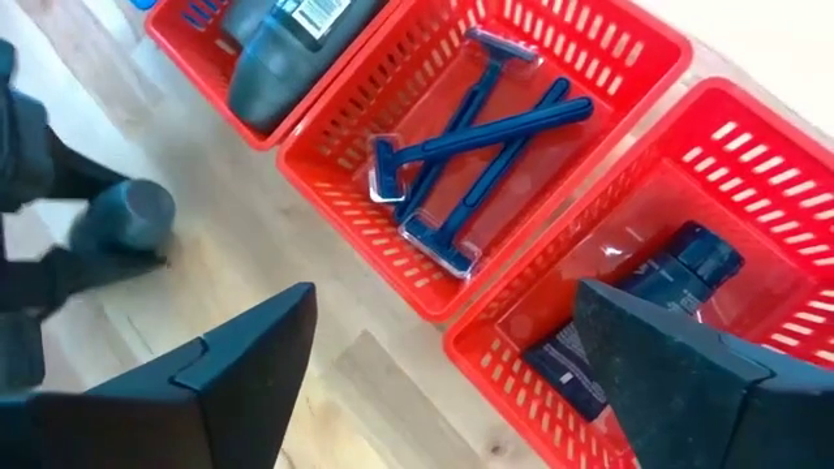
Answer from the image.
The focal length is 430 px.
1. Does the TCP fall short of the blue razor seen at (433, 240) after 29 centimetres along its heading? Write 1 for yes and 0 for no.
0
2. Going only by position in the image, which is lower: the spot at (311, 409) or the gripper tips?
the spot at (311, 409)
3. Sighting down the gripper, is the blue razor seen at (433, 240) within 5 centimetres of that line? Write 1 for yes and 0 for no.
1
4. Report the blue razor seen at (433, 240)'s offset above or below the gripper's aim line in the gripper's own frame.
down 3.0 centimetres
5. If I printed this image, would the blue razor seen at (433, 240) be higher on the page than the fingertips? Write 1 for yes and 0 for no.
1
